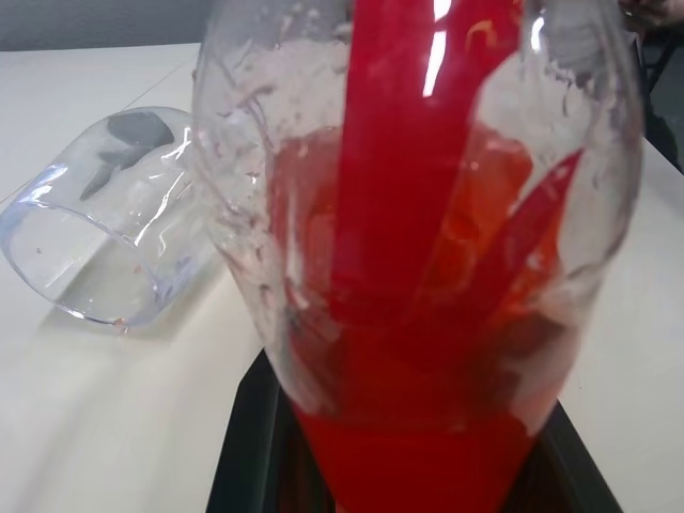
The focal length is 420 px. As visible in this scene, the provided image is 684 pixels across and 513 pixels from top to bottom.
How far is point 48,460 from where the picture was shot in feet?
0.417

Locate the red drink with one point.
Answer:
[417,354]

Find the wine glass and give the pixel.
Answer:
(102,241)

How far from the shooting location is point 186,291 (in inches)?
7.05

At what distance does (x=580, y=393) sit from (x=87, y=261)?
20.9cm

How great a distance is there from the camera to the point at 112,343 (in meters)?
0.162

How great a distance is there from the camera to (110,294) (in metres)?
0.179

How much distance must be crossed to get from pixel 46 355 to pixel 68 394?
0.025 m

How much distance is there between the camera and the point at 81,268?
0.629ft

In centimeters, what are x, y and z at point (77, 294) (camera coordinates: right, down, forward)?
(-11.4, 1.6, 17.9)

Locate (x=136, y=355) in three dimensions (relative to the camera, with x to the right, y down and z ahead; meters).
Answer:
(-0.077, 0.036, 0.157)

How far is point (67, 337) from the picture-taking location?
0.542ft

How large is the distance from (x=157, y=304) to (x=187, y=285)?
0.016 metres

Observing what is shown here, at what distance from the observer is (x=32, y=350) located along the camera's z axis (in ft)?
0.527

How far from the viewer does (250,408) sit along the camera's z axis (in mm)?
64
